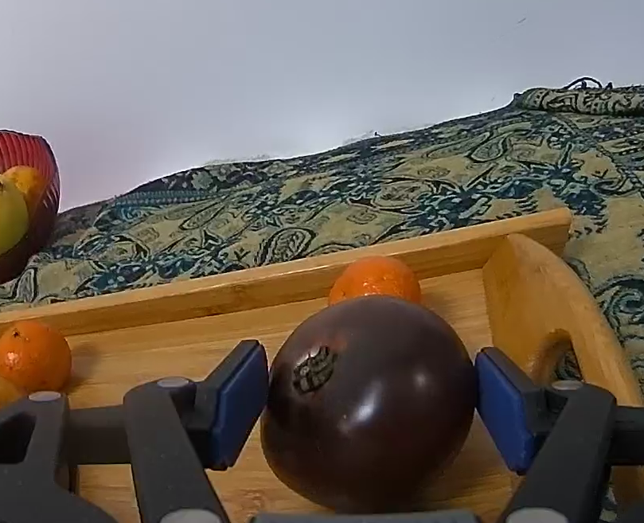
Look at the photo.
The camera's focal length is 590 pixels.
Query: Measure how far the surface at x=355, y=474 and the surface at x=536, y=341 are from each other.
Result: 93 mm
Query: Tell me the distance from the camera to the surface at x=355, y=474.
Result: 116 mm
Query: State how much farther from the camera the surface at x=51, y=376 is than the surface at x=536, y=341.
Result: 77 mm
